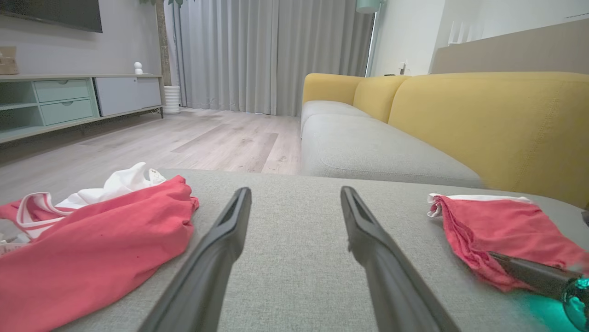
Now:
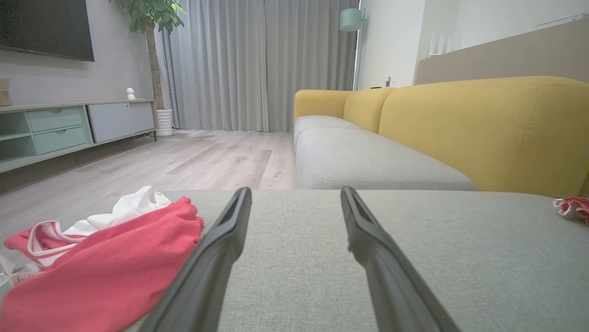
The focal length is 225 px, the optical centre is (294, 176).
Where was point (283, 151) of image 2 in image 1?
[290, 135]
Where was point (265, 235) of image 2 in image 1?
[259, 220]
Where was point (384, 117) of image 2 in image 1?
[395, 106]
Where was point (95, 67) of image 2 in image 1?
[103, 38]
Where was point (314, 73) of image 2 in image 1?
[326, 56]
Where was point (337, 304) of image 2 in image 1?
[326, 297]
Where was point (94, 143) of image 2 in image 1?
[100, 116]
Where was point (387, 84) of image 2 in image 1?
[402, 71]
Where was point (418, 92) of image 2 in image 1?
[433, 82]
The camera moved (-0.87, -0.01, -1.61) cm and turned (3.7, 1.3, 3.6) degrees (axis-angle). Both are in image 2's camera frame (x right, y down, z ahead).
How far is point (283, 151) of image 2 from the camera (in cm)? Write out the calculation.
Match in image 1: (290, 135)
Lens distortion: small
Corrected for the turn = (290, 135) rotated by (-3.7, -1.3, -3.6) degrees = (283, 150)
Disparity in y = 150 - 151 = -1 px, too small to triangulate
Depth by eye ≈ 250.4 cm
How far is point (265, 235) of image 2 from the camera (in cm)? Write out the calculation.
Match in image 1: (259, 220)
Lens distortion: small
Corrected for the turn = (259, 220) rotated by (-3.7, -1.3, -3.6) degrees = (257, 238)
Disparity in x = 257 - 265 = -8 px, too small to triangulate
Depth by eye ≈ 33.2 cm
